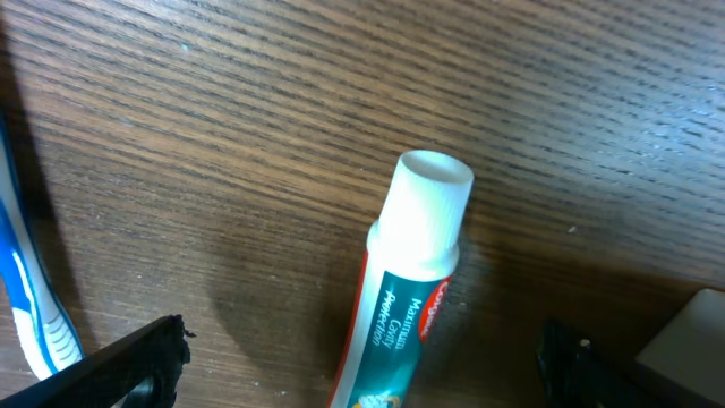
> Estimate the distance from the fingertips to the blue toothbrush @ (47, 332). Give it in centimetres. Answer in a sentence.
From the fingertips, the distance to the blue toothbrush @ (47, 332) comes to 9 cm.
